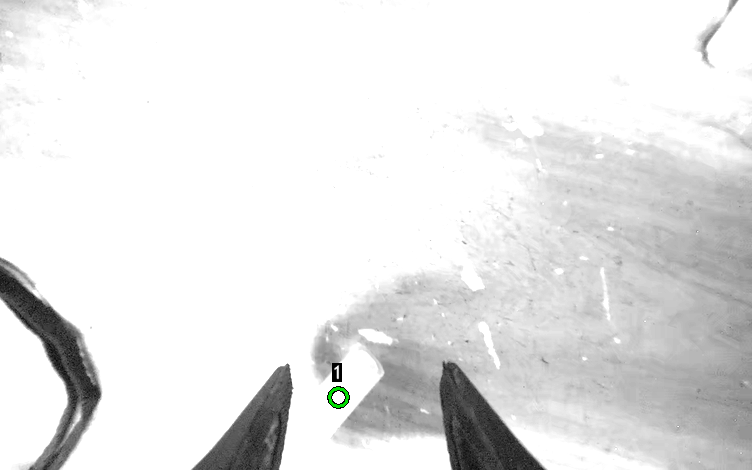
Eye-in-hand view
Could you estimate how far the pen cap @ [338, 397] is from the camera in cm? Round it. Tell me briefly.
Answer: Depth: 10 centimeters.
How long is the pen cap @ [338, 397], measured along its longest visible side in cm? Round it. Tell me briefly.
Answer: Roughly 4 centimeters.
